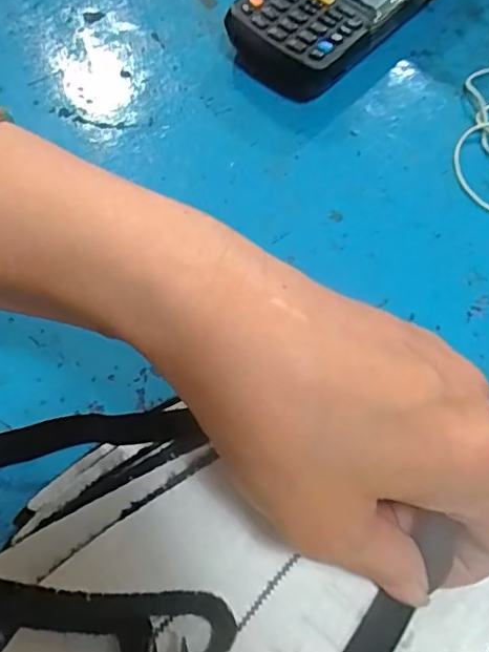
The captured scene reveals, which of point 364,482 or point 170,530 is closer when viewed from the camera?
point 364,482

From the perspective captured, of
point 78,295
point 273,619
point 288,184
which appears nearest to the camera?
point 78,295

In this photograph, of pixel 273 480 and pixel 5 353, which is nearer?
pixel 273 480

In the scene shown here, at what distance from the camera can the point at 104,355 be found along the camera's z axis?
0.256 metres

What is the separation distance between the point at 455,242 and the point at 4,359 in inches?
8.43

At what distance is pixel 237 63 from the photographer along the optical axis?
0.331 m

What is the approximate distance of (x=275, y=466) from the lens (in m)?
0.148

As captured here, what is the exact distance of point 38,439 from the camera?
230mm

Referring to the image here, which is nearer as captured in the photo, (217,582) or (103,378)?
(217,582)

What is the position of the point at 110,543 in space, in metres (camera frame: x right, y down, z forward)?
(-0.043, 0.070, 0.195)

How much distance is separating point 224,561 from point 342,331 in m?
0.090

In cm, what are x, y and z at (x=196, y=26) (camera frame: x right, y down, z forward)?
(-2.7, -17.1, 33.7)

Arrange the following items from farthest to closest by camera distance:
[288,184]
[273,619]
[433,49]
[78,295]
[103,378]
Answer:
[433,49]
[288,184]
[103,378]
[273,619]
[78,295]

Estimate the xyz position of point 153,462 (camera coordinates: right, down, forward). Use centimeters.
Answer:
(-3.1, 4.6, 20.6)

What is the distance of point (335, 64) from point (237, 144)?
2.56 inches

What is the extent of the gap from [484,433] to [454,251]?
149mm

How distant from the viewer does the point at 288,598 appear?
19.5 centimetres

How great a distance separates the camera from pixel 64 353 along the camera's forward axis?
25.6 centimetres

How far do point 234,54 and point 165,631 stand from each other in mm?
286

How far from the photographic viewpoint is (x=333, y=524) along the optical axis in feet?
0.511

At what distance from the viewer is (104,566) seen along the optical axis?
192 mm

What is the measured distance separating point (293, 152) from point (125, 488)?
18.9 centimetres

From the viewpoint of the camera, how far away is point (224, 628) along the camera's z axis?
18.8cm
